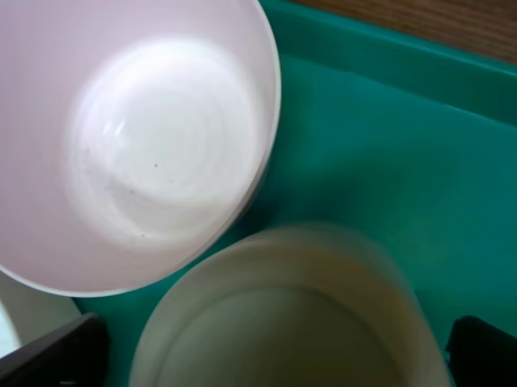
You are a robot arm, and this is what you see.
Horizontal direction the white bowl at pixel (109, 107) must be moved in the image to align with the gripper: right.
The teal serving tray at pixel (447, 151) is out of line with the gripper, and to fix that it must be moved in the image to the left.
